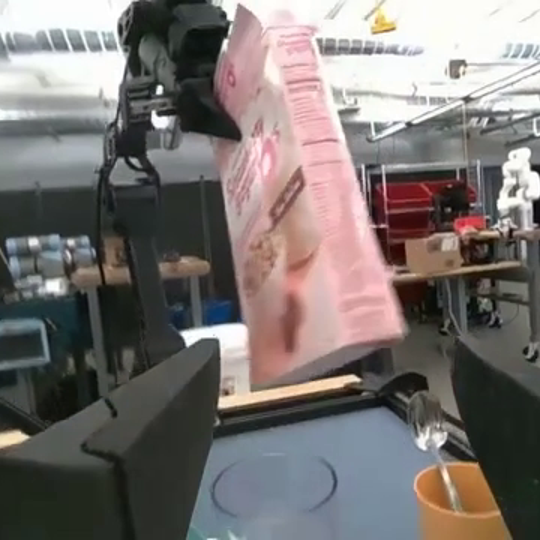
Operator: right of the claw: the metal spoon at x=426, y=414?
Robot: Yes.
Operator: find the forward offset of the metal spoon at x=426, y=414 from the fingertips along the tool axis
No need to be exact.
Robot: Still 25 cm.
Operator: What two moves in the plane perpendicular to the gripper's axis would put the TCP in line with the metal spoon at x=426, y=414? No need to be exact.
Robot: Move the gripper 11 cm right and 20 cm down.
